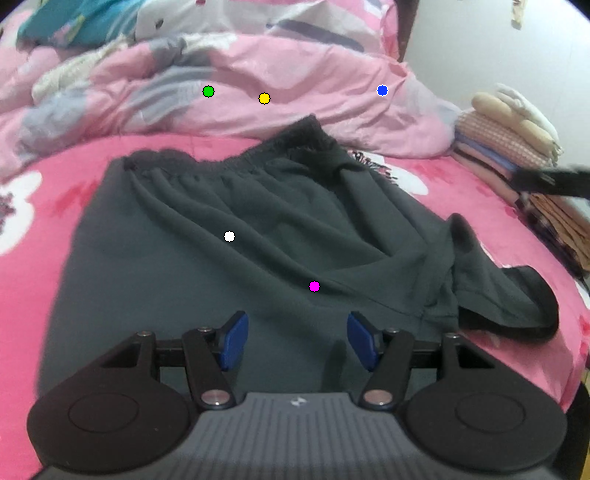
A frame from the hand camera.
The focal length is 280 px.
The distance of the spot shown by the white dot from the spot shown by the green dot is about 33.3 cm.
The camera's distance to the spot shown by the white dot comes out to 22.4 cm.
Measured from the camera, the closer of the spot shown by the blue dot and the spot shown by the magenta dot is the spot shown by the magenta dot.
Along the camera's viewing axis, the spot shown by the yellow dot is 44.4 cm out.
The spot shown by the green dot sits 39.8 cm from the camera.
